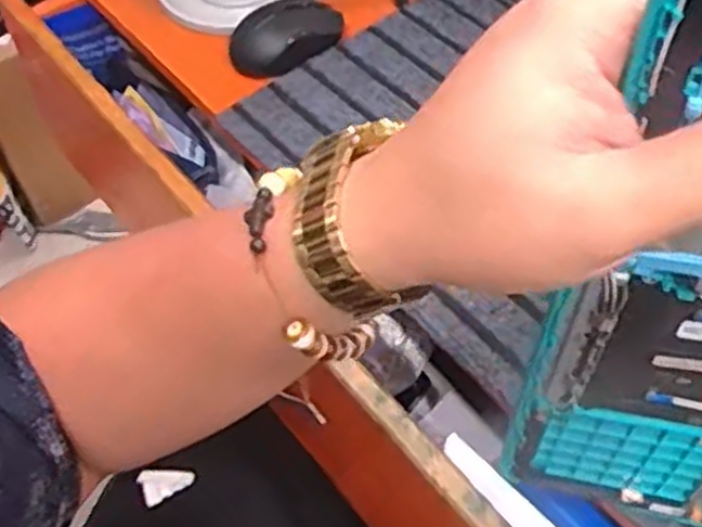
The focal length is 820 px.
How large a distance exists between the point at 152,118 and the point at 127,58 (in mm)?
66

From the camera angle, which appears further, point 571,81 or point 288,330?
point 288,330

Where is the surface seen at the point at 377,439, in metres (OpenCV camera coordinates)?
(0.019, 0.134, 0.638)

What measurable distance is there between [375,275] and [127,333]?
11.9 centimetres

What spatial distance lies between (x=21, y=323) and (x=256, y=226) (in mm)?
142

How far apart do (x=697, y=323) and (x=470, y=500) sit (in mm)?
205

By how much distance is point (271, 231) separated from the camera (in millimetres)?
286

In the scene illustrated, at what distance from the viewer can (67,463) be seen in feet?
1.192

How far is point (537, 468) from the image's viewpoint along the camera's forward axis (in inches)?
17.59

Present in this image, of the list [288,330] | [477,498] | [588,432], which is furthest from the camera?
[477,498]

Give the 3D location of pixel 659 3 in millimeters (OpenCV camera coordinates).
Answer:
(73, -62, 200)

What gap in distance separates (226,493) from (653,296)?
0.462 m

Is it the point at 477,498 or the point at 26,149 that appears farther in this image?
the point at 26,149

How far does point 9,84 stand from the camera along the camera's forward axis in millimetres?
1296

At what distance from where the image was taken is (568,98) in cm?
21.6

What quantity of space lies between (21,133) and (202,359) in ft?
4.061

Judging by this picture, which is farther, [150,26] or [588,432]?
[150,26]

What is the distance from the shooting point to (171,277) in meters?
0.314

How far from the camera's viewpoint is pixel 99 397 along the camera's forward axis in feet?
1.133

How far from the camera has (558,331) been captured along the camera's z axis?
13.00 inches

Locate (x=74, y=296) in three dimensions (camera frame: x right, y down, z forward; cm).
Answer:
(-12.0, 1.4, 34.7)

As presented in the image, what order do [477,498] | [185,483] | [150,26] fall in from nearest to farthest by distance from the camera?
1. [477,498]
2. [185,483]
3. [150,26]

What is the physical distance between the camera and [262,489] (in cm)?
68.3
